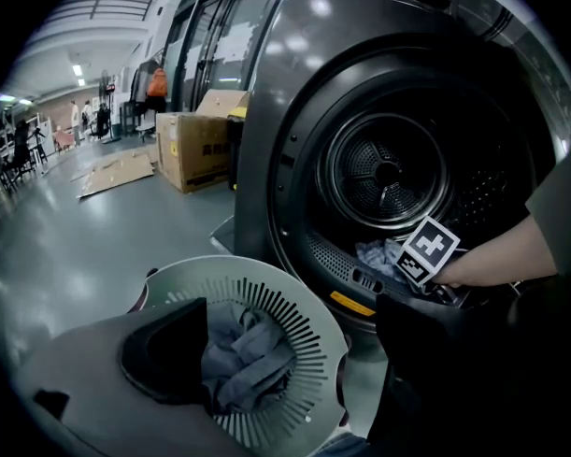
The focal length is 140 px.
[INFO] depth at the point at (170, 191): 790 mm
[INFO] the basket at pixel (306, 333) depth estimate: 262 mm
[INFO] less depth (the point at (315, 128) vs the point at (239, 188)): the point at (315, 128)
[INFO] est. distance the basket at pixel (306, 333) to the point at (239, 188): 321 mm
